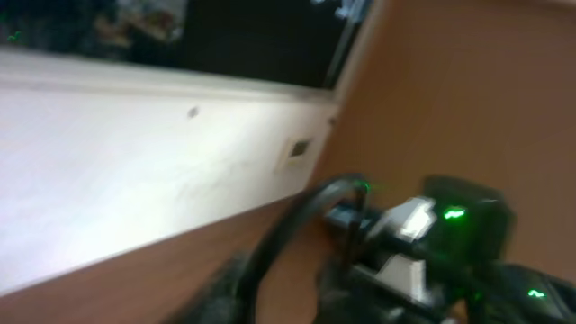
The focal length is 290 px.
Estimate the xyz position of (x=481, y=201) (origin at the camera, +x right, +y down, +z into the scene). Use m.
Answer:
(0.149, 0.030, 0.225)

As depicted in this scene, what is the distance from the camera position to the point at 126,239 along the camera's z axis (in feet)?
2.014

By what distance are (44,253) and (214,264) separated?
1.059 ft

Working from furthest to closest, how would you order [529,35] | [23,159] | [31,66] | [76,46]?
[529,35] > [76,46] > [23,159] > [31,66]

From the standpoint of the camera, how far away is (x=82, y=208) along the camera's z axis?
503 millimetres

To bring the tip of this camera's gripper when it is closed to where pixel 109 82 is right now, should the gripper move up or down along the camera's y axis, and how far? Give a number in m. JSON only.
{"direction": "up", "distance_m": 0.154}

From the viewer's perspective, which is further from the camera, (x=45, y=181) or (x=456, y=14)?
(x=456, y=14)

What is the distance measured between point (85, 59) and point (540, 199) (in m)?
0.986

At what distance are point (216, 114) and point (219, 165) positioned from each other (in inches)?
5.55

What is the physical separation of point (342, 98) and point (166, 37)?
0.643 m

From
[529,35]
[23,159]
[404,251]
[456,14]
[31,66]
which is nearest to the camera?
[404,251]

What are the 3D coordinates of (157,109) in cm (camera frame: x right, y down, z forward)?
(-22.8, -9.3, 50.9)

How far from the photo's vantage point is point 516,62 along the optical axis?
2.311 ft

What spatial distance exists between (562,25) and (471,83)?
0.199m

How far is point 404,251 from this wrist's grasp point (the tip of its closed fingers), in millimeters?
132

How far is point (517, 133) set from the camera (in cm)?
71.5

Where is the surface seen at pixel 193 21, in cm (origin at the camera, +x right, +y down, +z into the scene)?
(-17.6, -26.4, 54.2)

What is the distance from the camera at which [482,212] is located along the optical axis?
0.226 m

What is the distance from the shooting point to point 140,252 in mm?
646

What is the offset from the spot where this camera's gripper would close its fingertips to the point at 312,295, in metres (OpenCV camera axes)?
(0.060, 0.291, 0.615)

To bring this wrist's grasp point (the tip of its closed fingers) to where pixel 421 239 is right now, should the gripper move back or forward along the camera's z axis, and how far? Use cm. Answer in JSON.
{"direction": "forward", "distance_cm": 14.8}

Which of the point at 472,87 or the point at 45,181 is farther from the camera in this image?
the point at 472,87

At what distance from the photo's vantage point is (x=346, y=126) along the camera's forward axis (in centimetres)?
101.9

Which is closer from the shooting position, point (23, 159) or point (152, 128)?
point (23, 159)

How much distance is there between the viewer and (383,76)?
91.8 centimetres

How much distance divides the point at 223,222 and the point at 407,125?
61.7 cm

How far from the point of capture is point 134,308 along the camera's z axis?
21.04 inches
